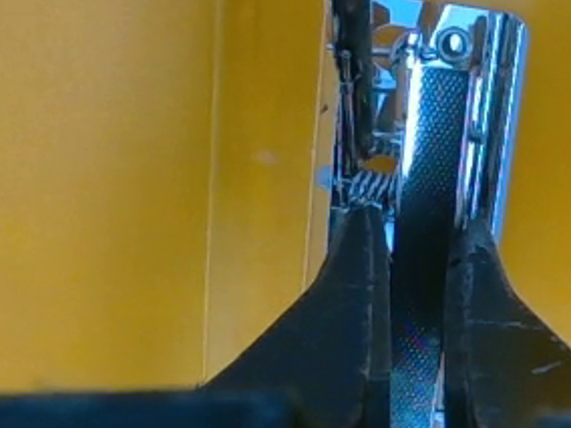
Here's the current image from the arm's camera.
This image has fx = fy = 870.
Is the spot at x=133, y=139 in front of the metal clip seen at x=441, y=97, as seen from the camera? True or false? False.
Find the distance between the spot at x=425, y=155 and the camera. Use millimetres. I'd say 140 mm.
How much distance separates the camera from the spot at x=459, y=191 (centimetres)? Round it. 14 cm.
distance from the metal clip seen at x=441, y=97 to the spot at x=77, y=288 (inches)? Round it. About 3 in apart.
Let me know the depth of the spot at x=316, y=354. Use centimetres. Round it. Close to 9 cm.
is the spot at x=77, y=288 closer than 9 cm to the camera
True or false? False.
